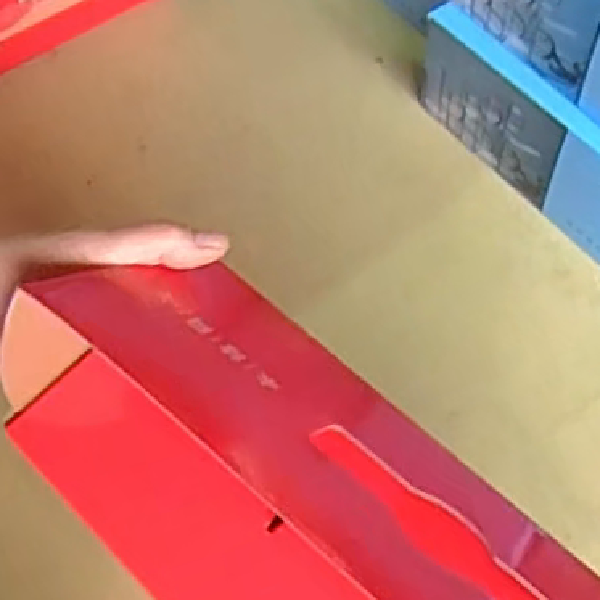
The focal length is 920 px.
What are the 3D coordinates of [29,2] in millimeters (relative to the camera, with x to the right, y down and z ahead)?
(-235, -260, 787)

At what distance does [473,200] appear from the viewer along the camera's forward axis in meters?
0.757

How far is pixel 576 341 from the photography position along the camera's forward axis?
699 millimetres

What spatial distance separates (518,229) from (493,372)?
0.408 feet

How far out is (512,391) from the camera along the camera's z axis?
684 mm

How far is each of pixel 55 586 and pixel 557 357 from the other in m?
0.385

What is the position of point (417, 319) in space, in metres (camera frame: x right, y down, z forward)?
(0.091, 0.013, 0.716)

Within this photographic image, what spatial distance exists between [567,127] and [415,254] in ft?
0.524

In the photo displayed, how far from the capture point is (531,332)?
0.707m

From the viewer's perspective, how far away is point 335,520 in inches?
13.01

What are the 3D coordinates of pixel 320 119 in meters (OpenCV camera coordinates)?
(0.018, -0.157, 0.784)

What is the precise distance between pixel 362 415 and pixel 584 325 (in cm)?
39.2

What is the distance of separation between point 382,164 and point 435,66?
0.093 m

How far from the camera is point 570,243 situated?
0.728m

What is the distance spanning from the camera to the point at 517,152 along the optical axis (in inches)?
28.37

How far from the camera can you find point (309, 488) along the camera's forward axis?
0.335 metres

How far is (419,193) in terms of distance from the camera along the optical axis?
2.500ft

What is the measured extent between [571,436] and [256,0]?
0.478 metres
